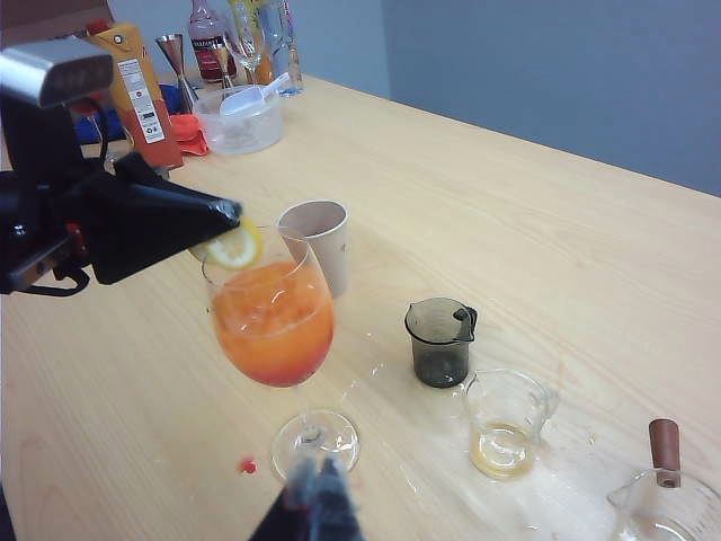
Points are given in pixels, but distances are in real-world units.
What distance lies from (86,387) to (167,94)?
75.0cm

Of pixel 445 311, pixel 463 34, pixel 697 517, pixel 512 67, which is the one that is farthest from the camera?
pixel 463 34

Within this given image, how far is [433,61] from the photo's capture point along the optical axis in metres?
2.233

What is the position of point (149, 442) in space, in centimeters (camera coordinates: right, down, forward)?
(-19.0, 15.2, 45.0)

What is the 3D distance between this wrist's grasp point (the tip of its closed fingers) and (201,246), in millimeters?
245

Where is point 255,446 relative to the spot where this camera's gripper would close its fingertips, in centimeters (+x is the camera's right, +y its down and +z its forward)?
(-8.6, 11.3, 33.9)

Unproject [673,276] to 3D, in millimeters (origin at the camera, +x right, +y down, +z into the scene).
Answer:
(321, 8, 540)

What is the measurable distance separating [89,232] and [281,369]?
0.134m

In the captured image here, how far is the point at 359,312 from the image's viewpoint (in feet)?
1.813

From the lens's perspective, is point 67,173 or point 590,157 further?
point 590,157

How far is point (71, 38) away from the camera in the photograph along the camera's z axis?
284 millimetres

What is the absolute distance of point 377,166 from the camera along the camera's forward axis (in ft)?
2.702

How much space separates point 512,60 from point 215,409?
1774 millimetres

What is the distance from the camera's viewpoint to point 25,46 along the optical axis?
10.18 inches

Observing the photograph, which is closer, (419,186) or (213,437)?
(213,437)

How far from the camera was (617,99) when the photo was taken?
157.6 centimetres

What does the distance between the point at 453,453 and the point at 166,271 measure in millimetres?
435

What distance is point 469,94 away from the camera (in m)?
2.121

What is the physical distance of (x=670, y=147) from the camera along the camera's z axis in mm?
1506

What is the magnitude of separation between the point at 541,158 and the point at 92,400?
2.196 feet

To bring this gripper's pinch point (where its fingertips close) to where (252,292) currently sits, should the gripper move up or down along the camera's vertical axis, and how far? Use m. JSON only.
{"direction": "up", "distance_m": 0.023}

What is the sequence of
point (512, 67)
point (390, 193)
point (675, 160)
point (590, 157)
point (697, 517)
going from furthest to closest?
point (512, 67) > point (590, 157) > point (675, 160) > point (390, 193) > point (697, 517)

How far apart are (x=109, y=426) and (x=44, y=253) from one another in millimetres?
256

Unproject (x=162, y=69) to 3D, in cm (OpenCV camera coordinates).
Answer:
(-47.0, -45.9, 118.6)

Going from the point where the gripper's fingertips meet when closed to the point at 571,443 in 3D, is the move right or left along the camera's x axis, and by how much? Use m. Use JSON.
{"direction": "right", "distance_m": 0.169}

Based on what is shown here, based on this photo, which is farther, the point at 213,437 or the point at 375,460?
the point at 213,437

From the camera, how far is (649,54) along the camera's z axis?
1.437 metres
